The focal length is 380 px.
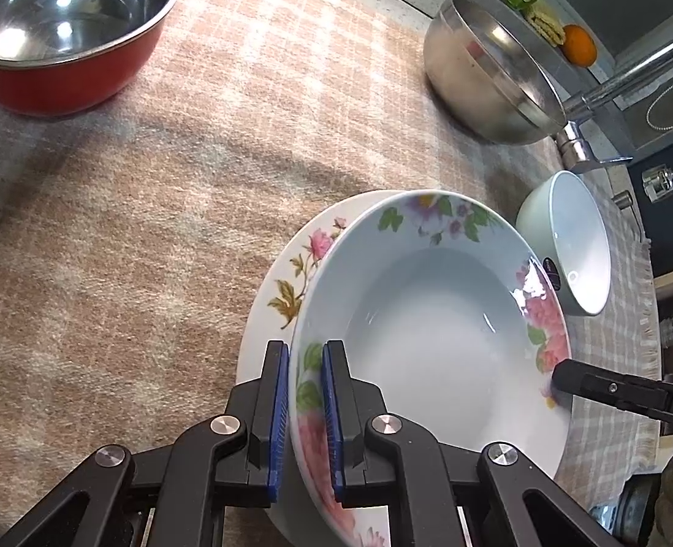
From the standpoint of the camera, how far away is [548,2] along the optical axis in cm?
44.1

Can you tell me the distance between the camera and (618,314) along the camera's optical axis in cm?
39.1

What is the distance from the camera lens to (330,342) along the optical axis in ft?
0.395

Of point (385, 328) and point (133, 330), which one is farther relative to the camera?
point (385, 328)

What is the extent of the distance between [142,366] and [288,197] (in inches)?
4.31

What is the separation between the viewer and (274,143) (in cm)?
18.9

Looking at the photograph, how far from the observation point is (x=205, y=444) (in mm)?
71

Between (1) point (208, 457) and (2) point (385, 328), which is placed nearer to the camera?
(1) point (208, 457)

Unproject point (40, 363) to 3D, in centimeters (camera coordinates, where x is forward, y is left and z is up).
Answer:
(11.4, 11.7, -3.8)

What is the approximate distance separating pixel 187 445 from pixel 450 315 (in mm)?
149

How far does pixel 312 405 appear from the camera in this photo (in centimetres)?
11.9

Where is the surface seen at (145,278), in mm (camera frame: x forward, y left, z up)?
(145, 80, -3)

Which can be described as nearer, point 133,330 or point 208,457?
point 208,457

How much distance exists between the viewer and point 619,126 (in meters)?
0.532

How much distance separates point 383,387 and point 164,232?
0.119m

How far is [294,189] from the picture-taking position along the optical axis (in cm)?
19.4

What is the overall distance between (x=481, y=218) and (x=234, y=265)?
12.5cm
